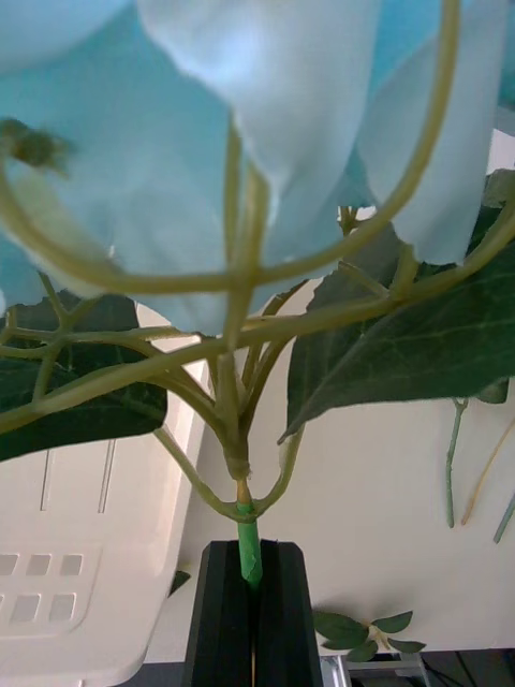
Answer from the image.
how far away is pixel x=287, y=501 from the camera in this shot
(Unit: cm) 42.9cm.
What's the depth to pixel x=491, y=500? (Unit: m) 0.503m.
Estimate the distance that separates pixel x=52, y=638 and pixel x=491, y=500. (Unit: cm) 47.8cm.
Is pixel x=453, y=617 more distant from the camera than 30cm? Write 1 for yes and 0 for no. 1
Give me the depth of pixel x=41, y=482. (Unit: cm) 35.2cm.
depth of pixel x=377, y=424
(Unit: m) 0.434m.
